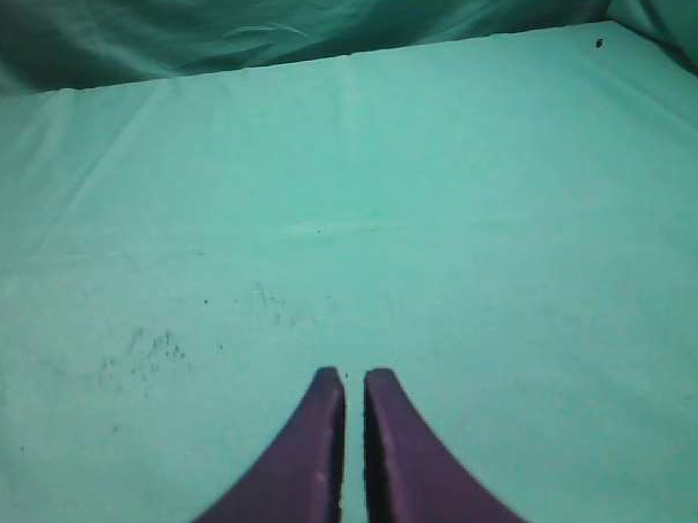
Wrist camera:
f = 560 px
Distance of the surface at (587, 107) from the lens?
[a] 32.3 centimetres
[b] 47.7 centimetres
[b] 47.7 centimetres
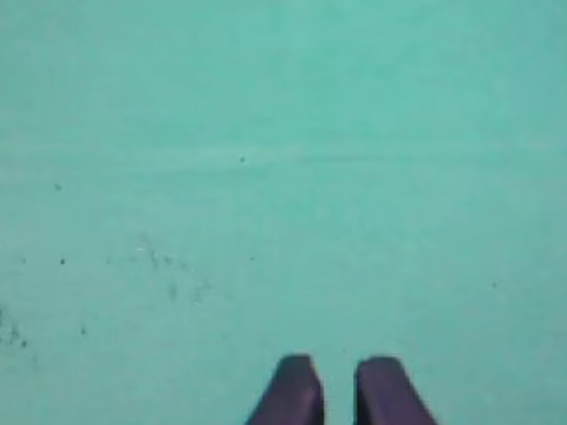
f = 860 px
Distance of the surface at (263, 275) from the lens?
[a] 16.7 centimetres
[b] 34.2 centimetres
[b] 34.2 centimetres
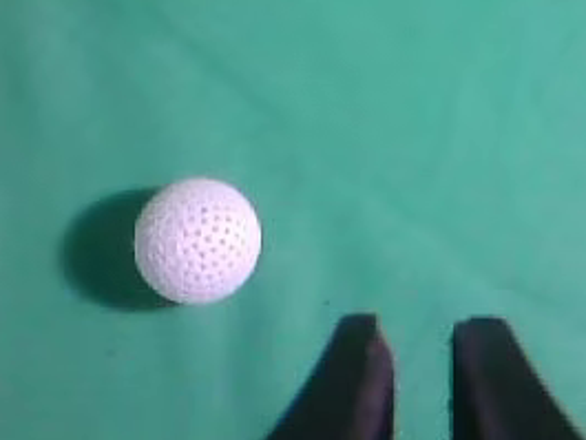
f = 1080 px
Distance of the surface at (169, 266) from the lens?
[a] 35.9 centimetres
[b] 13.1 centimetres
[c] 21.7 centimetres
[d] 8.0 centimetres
[a] 35.9 centimetres
